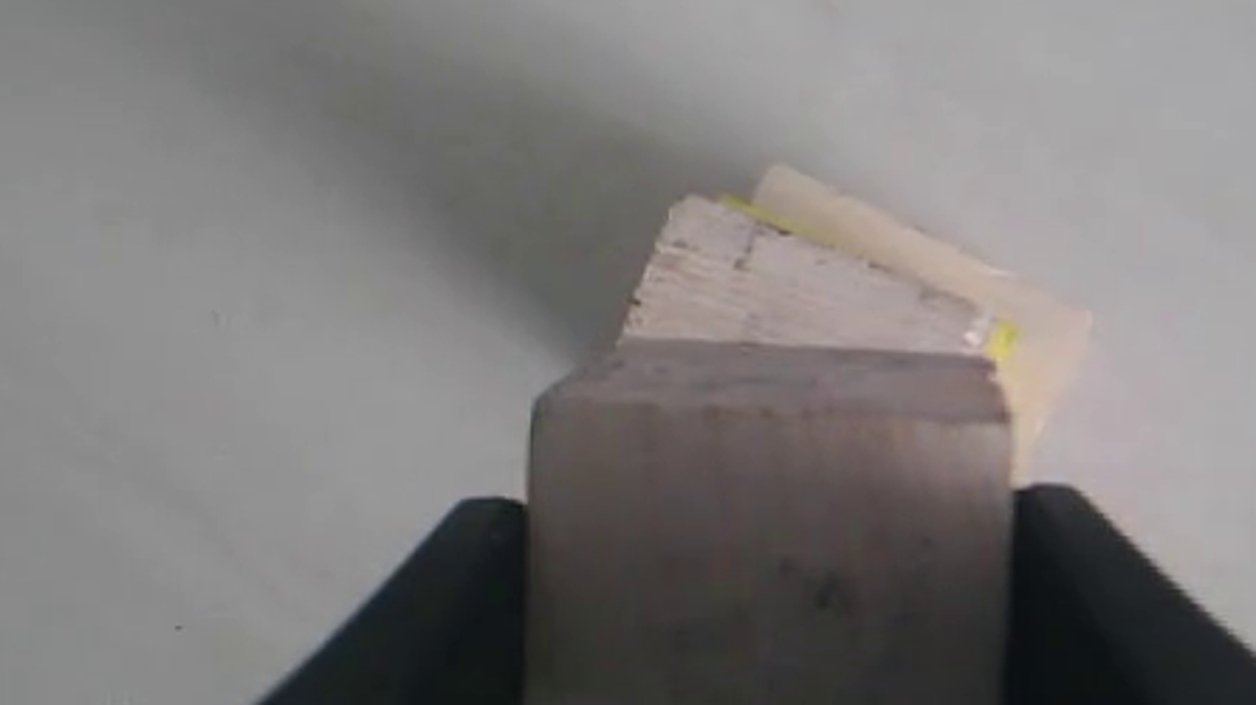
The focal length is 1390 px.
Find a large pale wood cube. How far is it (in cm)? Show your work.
Location: (769, 531)
Edge pixels: (529, 623), (1003, 641)
Size in the image = sqrt((1003 - 529)^2 + (641 - 623)^2) = 474 px
True size: about 3.8 cm
Distance from the camera = focal length * true size / size in the image = 1390 * 3.8 / 474 = 11.1 cm
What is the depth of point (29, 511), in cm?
43.5
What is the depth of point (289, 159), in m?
0.43
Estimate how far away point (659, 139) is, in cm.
40.8
